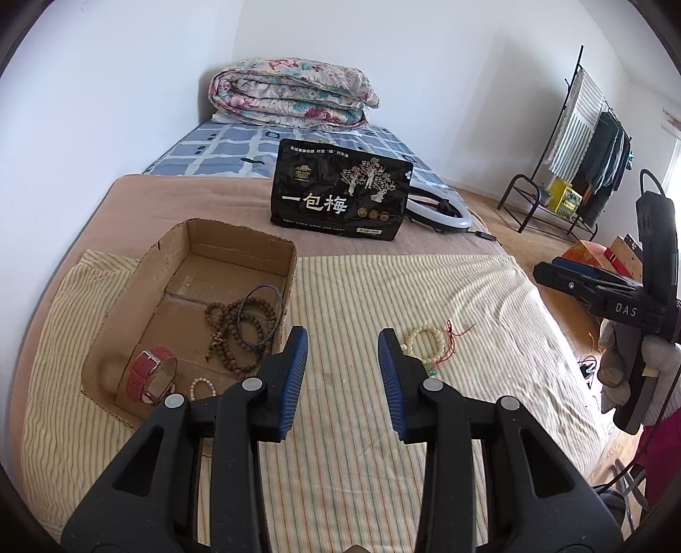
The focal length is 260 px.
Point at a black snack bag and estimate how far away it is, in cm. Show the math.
Location: (330, 189)
Opposite edges: (333, 233), (347, 148)
Apparent size = sqrt((347 - 333)**2 + (233 - 148)**2) = 86 px
Actual size ~ 14.9 cm
Depth = focal length * actual size / apparent size = 260 * 14.9 / 86 = 45.0 cm
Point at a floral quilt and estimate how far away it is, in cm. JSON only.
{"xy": [299, 92], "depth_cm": 91.8}
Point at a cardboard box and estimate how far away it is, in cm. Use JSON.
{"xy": [204, 262], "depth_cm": 33.1}
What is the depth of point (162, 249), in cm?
26.9
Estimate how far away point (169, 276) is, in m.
0.29
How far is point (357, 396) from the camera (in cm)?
25.6
